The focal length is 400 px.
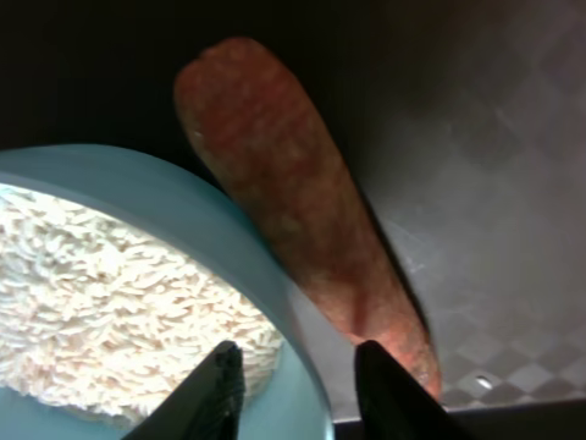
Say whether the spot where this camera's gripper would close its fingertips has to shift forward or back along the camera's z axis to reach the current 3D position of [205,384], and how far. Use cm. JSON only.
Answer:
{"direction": "back", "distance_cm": 2.5}

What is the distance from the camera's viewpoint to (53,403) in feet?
0.420

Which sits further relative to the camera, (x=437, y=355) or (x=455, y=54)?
(x=437, y=355)

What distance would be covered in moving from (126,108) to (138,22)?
20mm

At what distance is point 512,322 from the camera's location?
0.405 ft

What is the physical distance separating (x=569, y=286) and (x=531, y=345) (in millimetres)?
24

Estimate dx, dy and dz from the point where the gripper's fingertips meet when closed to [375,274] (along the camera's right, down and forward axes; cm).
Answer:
(2.0, -2.1, 0.0)

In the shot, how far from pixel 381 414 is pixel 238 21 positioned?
0.085m

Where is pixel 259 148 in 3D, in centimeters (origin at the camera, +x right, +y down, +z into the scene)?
(-0.6, -1.4, 7.5)

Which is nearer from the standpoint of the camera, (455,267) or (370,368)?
(370,368)

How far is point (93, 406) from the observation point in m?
0.129

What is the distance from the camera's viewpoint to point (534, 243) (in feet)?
0.361

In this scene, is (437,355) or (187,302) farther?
(437,355)

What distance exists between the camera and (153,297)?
4.09 inches

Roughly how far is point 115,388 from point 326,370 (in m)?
0.069

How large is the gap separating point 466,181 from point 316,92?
0.045m

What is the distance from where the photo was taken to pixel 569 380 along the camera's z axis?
0.443 feet

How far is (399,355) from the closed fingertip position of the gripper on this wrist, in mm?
34

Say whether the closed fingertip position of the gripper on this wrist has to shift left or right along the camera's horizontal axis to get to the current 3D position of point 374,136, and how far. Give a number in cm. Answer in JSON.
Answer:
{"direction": "right", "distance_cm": 2.0}

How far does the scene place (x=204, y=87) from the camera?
0.071m

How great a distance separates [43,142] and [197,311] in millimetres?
58

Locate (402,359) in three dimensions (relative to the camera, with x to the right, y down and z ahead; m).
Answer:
(0.031, 0.039, 0.111)

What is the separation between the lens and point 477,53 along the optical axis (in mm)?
88

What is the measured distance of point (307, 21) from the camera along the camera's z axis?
8.6 cm

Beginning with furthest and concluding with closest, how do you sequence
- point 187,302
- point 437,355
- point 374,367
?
point 437,355, point 187,302, point 374,367

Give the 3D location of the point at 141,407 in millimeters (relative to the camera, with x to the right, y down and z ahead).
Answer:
(-50, 61, 129)

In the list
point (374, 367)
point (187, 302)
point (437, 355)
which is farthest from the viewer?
point (437, 355)
